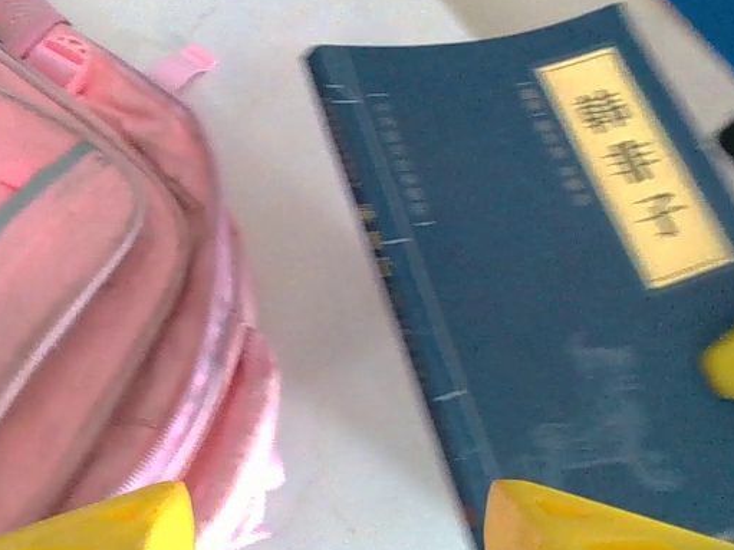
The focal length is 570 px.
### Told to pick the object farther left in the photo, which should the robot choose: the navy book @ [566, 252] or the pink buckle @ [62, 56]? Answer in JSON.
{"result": "the pink buckle"}

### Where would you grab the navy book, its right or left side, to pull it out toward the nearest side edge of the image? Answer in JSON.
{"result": "right"}

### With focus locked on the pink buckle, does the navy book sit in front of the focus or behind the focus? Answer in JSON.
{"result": "in front of the focus"}

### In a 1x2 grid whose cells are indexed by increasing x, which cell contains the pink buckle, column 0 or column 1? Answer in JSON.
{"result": "column 0"}

